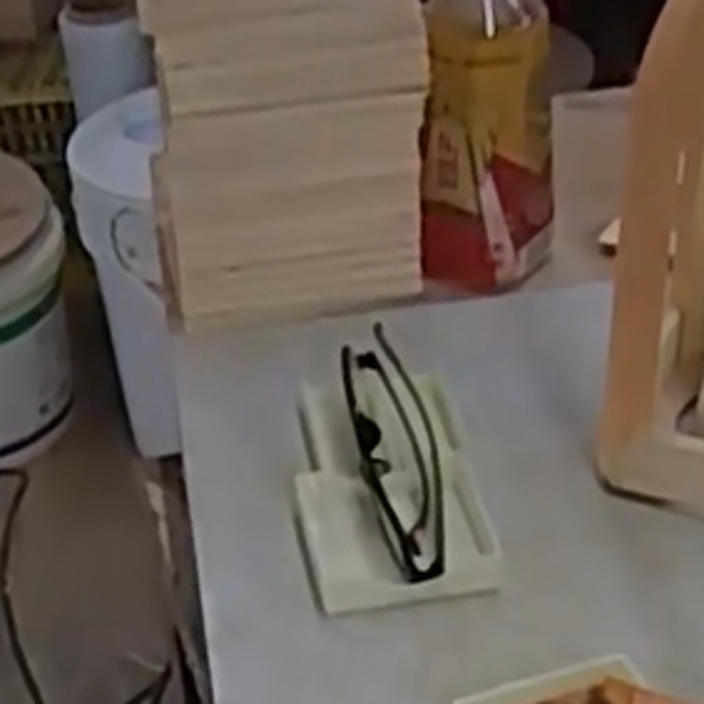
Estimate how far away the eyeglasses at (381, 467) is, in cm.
68.7
